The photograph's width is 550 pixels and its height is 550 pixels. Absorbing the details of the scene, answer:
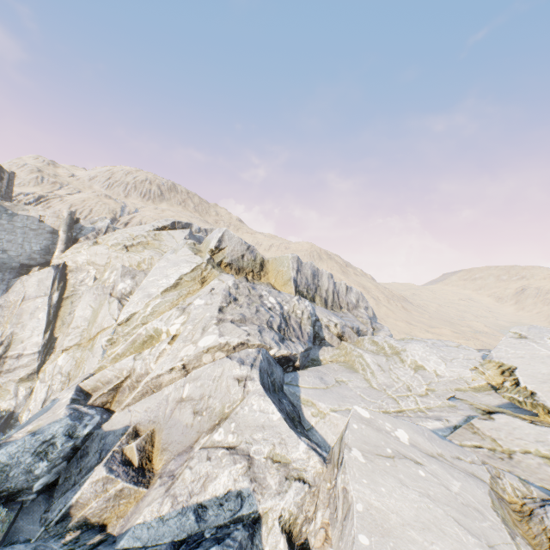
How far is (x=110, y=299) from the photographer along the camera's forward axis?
2159cm

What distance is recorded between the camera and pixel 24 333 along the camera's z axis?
942 inches

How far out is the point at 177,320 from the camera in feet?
42.0

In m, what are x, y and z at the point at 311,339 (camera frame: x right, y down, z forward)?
(2.13, 3.73, 16.03)

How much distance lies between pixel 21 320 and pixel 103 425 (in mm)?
22466

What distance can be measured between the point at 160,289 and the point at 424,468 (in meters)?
19.2

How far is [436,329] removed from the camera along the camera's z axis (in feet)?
164

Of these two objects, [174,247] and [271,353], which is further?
[174,247]

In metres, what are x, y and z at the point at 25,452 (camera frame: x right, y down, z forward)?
(-7.60, 5.40, 8.37)

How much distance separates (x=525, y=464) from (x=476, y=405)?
2.39 meters

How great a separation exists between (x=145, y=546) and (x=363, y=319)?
23397mm

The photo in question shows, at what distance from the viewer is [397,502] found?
14.0ft

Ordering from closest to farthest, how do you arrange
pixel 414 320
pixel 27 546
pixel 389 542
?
pixel 389 542, pixel 27 546, pixel 414 320

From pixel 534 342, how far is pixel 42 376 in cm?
2878

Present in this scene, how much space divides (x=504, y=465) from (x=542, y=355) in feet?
18.8

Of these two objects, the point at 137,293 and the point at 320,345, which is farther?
the point at 137,293

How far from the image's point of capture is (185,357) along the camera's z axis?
408 inches

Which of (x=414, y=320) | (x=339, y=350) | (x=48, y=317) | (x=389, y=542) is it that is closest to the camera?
(x=389, y=542)

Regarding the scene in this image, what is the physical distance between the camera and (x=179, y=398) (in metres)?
8.89

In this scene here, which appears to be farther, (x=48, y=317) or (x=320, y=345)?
(x=48, y=317)

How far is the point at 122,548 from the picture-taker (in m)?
5.19

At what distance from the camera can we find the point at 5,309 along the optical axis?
25.1 meters

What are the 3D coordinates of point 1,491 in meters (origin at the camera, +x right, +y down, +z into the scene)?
(-8.03, 6.34, 8.07)
